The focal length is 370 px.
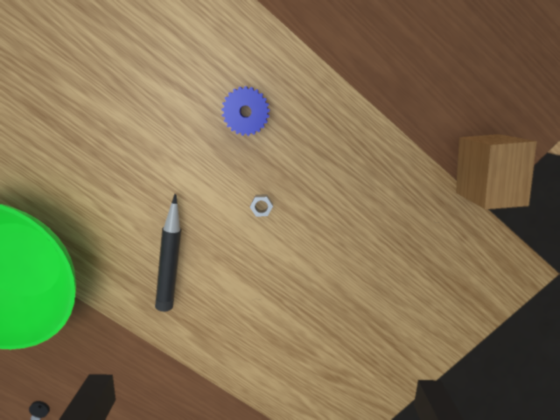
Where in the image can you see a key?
(38,409)

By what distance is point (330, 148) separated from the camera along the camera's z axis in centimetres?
29.0

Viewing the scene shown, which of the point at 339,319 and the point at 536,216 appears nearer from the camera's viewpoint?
the point at 339,319

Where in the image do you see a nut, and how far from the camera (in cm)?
[258,211], 29.9 cm

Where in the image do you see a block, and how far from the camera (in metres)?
(495,171), 0.251 metres

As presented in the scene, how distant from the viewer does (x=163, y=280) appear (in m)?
0.307

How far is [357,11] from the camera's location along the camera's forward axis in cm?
26.2

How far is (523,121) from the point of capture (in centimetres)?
28.6

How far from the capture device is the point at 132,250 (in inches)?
12.42

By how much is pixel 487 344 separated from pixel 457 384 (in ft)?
0.293

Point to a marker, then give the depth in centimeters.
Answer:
(168, 259), 30.1 centimeters

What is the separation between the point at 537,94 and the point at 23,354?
0.498m

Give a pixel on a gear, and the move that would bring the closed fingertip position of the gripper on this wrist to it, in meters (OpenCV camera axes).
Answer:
(236,115), offset (-0.027, -0.130, 0.146)

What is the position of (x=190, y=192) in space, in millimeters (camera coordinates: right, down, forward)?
(-73, -14, 300)

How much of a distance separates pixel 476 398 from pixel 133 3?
712 mm

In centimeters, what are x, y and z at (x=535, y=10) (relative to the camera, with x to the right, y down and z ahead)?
(18.2, -14.2, 26.2)

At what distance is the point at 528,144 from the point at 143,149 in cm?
27.6

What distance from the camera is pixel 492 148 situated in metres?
0.246

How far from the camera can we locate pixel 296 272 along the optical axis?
32.3 cm

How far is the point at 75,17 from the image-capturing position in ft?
0.856

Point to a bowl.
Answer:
(32,281)

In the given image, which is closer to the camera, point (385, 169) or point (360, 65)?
point (360, 65)

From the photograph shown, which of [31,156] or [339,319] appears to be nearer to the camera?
[31,156]
